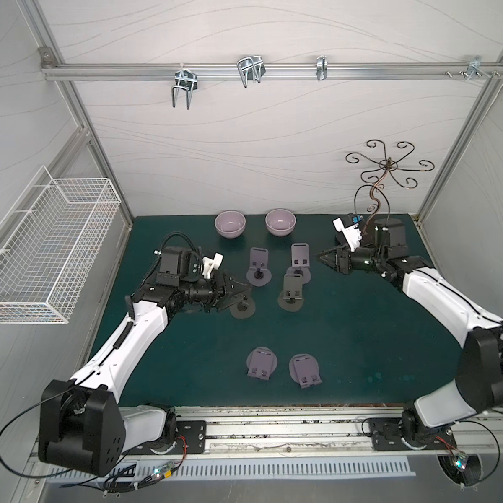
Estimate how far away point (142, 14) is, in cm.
75.1
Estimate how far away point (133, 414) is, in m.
0.557
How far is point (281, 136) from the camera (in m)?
1.011
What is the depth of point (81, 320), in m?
0.948
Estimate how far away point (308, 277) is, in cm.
106.7
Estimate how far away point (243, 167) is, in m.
1.112
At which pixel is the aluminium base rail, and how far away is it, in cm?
(235, 433), 76.4 cm
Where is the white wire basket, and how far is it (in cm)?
(40, 265), 69.7 cm
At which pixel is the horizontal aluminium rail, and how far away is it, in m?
(46, 69), 0.779 m
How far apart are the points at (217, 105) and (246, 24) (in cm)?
22.5
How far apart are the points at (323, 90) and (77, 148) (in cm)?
73.0
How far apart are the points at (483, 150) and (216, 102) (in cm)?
82.2
